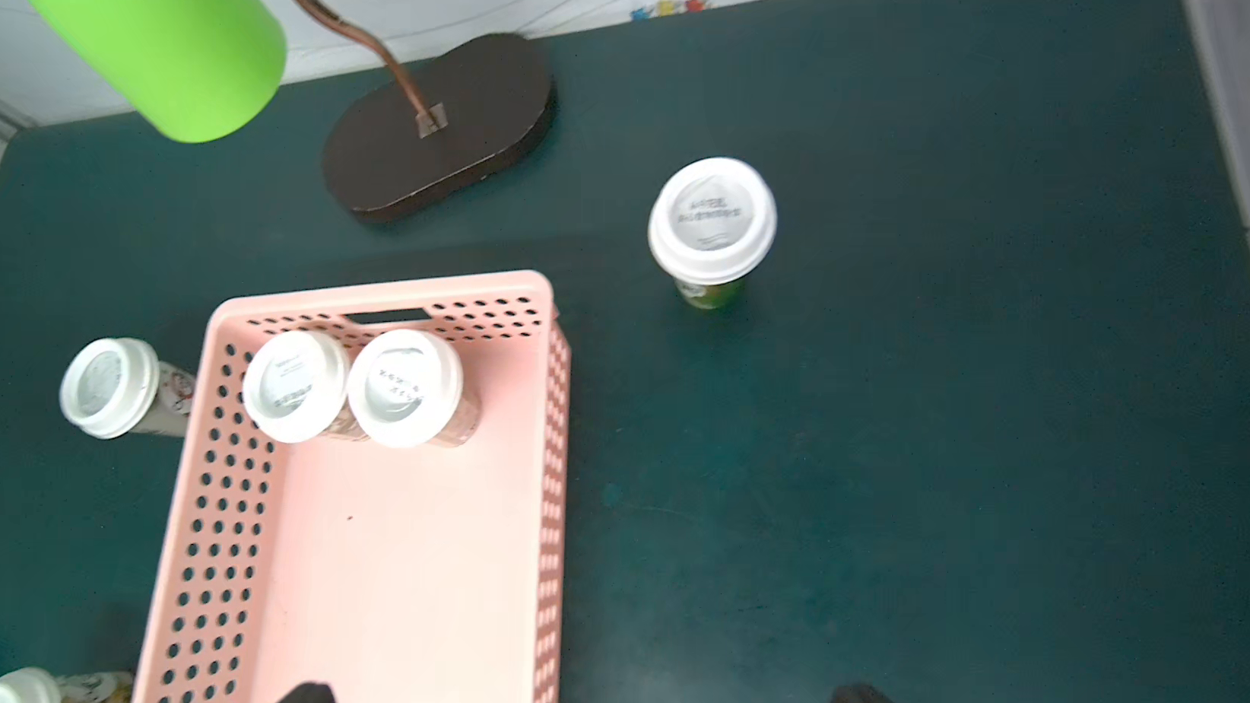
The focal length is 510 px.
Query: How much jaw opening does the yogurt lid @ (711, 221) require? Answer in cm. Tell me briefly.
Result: The yogurt lid @ (711, 221) has a width of 7.1cm.
